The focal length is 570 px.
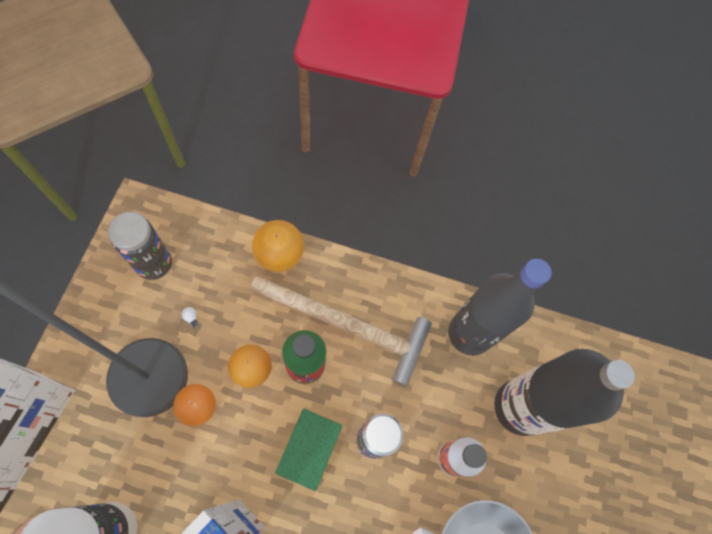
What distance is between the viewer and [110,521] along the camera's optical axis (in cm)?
71.2

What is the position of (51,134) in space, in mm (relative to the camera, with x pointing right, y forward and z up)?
(-1027, 1923, 445)

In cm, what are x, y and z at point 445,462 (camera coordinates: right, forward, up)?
(12.7, 81.1, -27.8)

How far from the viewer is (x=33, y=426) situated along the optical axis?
2.579ft

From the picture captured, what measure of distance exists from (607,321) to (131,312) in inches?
58.44

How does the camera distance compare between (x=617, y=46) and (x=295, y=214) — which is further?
(x=617, y=46)

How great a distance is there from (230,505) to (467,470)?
1.022ft

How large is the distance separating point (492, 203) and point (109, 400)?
4.704 ft

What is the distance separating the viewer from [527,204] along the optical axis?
6.408 ft

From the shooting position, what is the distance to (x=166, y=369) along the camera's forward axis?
863mm

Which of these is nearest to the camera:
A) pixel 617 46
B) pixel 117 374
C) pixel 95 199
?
pixel 117 374

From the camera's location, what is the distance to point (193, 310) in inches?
35.37

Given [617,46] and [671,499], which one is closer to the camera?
[671,499]

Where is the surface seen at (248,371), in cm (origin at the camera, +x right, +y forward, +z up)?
(-15.6, 83.1, -15.2)

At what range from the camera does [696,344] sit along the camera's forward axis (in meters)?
1.82

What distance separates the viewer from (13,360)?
166.3 centimetres

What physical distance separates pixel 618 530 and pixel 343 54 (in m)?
1.27

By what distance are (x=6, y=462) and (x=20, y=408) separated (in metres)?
0.09

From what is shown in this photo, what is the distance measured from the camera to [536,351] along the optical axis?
930 mm

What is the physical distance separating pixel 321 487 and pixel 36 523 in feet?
1.22

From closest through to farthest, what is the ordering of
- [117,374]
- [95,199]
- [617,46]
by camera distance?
[117,374]
[95,199]
[617,46]

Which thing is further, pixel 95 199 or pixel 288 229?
pixel 95 199

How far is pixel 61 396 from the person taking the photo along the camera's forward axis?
828 mm
